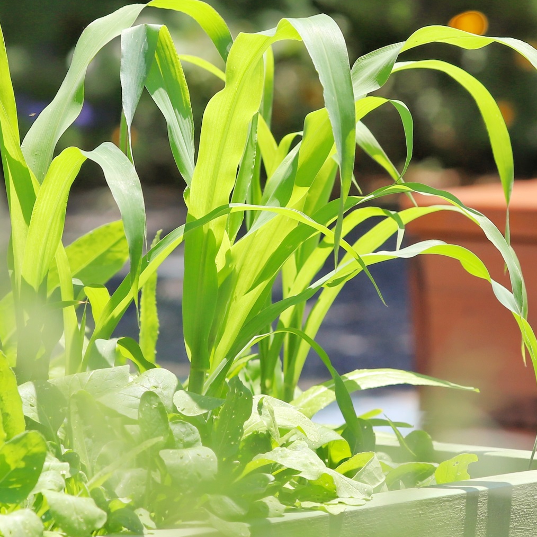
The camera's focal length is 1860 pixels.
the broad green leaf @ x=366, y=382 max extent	0.6 feet.
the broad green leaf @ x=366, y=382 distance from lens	5.7 feet.
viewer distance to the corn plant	5.8 feet.
